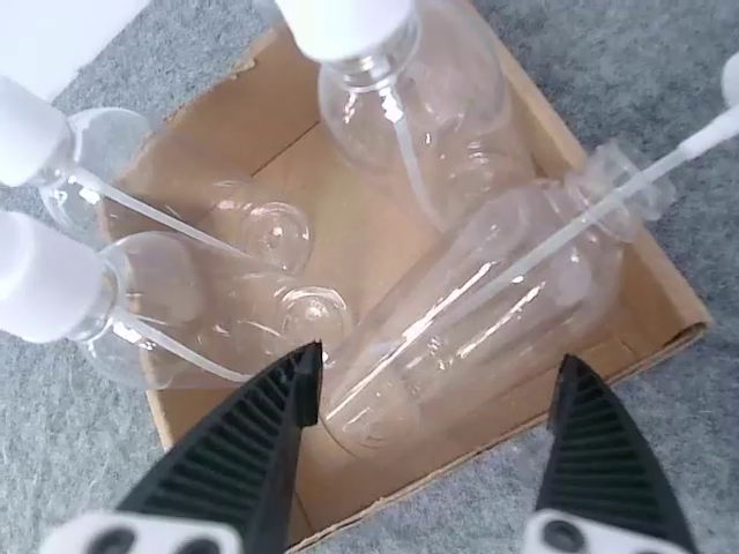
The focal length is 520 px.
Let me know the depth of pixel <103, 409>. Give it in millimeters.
That's 291 millimeters.
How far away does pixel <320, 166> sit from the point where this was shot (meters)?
Approximately 0.239 meters.
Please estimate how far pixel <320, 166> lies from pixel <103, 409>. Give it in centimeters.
Somewhere around 18.5 centimeters.
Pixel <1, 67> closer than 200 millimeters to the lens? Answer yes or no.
No
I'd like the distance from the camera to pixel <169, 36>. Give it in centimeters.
About 32.9 centimeters.
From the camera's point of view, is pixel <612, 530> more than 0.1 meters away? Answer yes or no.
No
